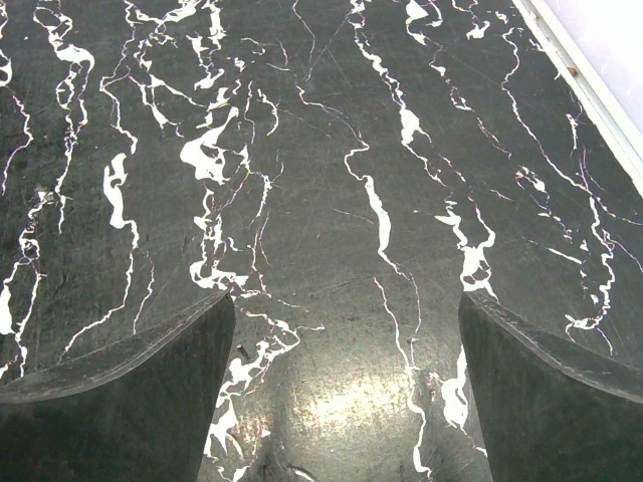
- the surface at [496, 188] depth from viewpoint: 241 mm
- more remote of the surface at [121, 152] and the surface at [254, 373]: The surface at [121, 152]
- camera range to the surface at [411, 121]: 267 mm
- estimated depth of the surface at [522, 165]: 247 mm
- 3D distance between the surface at [411, 121] and the surface at [242, 311]: 152 mm
- farther one between the surface at [242, 311] and the surface at [485, 392]: The surface at [242, 311]
